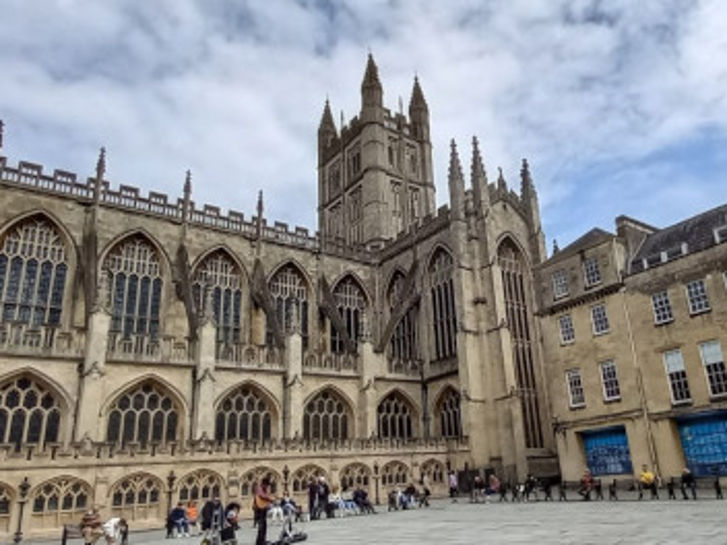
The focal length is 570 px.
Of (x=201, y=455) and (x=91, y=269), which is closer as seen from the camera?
(x=201, y=455)

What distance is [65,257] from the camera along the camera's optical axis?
93.6ft

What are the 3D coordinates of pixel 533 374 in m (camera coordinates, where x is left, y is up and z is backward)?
(-9.85, -5.88, -31.58)

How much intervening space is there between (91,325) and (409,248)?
1961 cm

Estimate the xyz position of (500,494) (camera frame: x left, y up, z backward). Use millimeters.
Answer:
(-5944, -9558, -23588)

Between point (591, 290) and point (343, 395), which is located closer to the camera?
point (591, 290)

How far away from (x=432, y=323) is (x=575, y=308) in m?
12.2

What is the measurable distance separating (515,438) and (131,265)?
70.1ft

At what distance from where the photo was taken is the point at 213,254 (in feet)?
107

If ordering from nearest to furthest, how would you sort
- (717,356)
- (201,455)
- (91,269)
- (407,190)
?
(717,356), (201,455), (91,269), (407,190)

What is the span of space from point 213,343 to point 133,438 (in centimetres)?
506

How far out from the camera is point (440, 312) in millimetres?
34255

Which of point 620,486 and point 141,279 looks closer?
point 620,486

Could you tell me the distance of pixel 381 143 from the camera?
172 feet

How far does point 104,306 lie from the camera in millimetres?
24817

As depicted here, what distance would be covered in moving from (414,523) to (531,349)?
1936 cm

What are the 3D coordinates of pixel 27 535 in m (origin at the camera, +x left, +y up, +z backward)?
(10.68, -8.47, -19.02)

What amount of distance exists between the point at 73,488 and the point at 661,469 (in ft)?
67.9

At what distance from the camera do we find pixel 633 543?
8.63m

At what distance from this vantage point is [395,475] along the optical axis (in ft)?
89.0

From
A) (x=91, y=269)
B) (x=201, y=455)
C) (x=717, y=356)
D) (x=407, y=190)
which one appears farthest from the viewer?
(x=407, y=190)

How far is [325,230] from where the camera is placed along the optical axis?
57.2 meters

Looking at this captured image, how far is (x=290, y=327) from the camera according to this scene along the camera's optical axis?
30893 mm
